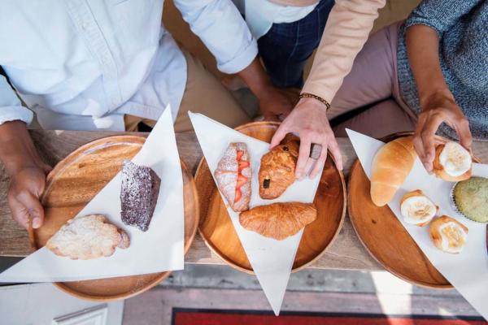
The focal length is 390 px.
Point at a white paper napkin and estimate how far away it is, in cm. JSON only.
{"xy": [252, 242], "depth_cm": 68.9}
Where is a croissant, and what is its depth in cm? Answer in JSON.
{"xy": [278, 218], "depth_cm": 68.3}
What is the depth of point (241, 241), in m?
0.691
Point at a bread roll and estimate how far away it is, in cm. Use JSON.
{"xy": [390, 169], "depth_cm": 70.1}
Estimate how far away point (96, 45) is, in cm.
73.1
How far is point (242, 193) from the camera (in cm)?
72.1
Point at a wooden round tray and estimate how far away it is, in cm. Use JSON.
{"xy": [83, 189], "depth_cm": 71.1}
